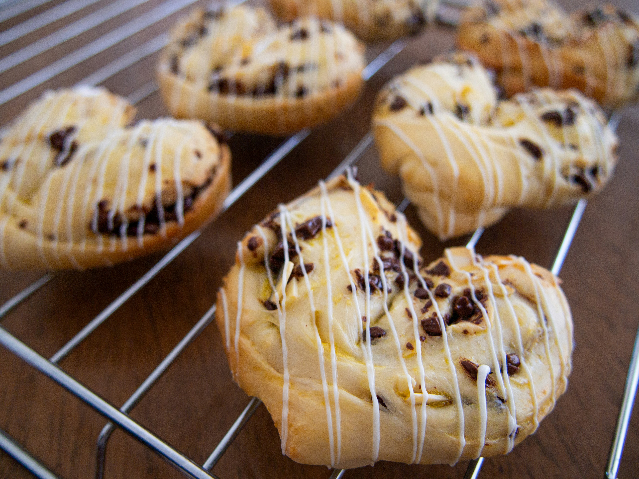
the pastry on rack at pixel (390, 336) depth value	6 inches
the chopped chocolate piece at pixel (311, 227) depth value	7 inches
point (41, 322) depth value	8 inches
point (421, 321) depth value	6 inches
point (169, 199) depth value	8 inches
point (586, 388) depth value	7 inches
